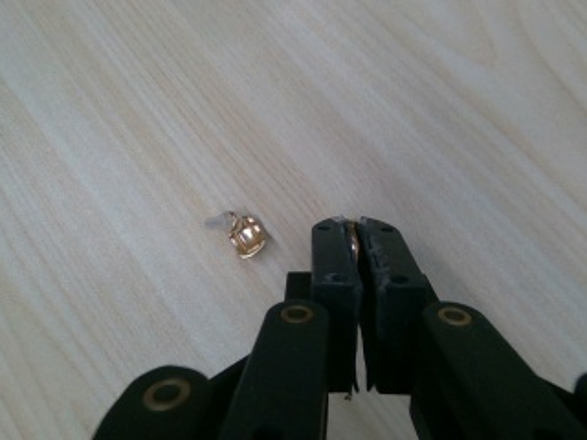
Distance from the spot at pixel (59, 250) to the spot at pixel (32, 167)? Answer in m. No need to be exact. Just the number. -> 0.03
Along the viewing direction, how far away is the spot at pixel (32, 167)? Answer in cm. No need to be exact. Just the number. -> 14
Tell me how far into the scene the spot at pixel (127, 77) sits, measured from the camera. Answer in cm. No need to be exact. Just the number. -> 14
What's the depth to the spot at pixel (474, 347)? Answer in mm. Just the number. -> 60
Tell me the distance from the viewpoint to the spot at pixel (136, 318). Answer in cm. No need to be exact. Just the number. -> 13
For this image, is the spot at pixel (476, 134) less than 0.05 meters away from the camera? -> nope
